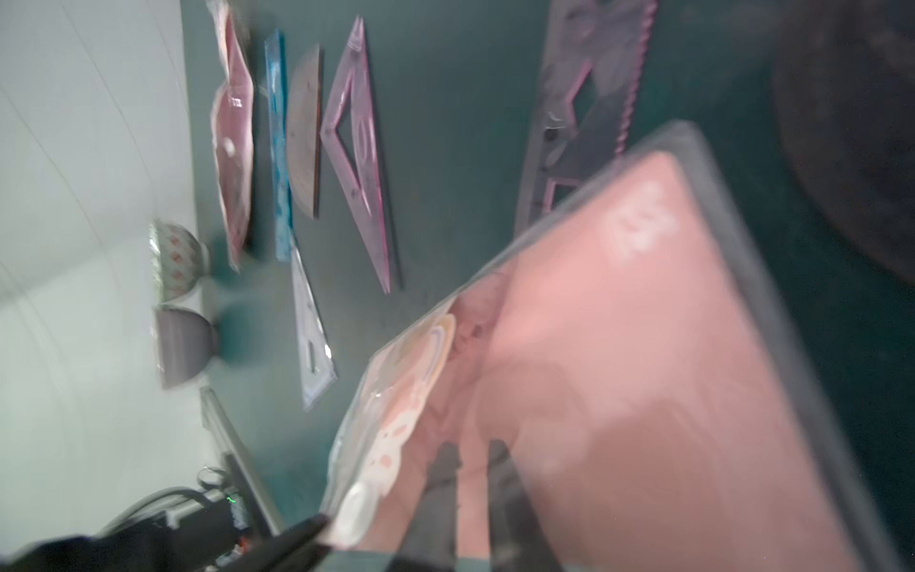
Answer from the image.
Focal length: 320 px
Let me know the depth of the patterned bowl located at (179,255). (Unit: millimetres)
About 487mm from the camera.

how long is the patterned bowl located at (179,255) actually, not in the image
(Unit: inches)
I'd guess 4.2in.

